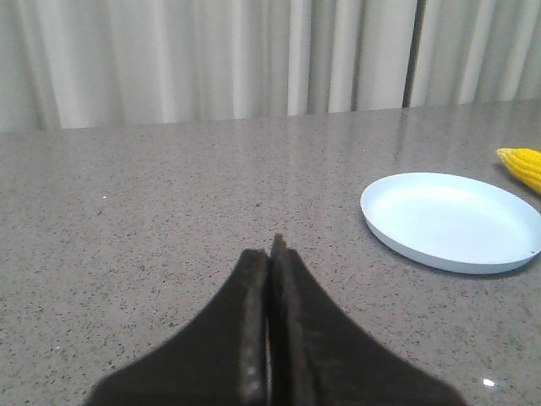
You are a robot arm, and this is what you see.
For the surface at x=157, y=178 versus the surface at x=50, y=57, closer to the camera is the surface at x=157, y=178.
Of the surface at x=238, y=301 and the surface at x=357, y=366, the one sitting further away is the surface at x=238, y=301.
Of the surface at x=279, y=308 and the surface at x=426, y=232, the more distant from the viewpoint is the surface at x=426, y=232.
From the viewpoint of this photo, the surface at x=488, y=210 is 473 mm away.
